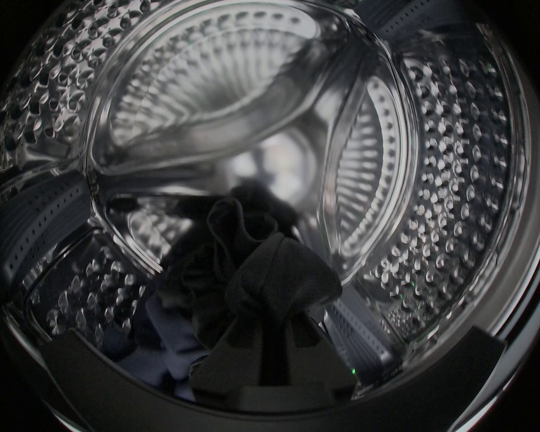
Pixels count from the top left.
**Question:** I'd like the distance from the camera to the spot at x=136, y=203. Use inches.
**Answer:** 5.9 inches

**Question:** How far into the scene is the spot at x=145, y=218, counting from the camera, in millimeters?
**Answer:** 163 millimeters

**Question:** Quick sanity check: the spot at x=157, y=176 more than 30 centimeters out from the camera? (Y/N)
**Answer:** N

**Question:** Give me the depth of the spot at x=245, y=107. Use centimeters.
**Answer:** 11.2 centimeters

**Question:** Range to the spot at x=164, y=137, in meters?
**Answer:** 0.120 meters

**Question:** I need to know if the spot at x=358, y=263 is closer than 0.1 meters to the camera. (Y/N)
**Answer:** N

